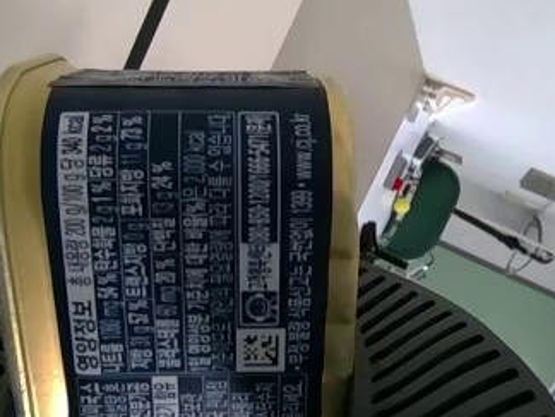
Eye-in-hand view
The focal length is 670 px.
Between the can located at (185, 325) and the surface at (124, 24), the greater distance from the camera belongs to the surface at (124, 24).
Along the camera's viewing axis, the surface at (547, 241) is 479.8 centimeters out.
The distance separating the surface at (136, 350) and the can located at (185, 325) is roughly 0.8 centimeters.
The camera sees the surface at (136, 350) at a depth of 9.3 centimeters.
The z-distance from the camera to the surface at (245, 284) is 9.2 centimeters.
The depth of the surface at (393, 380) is 9.5 centimeters.
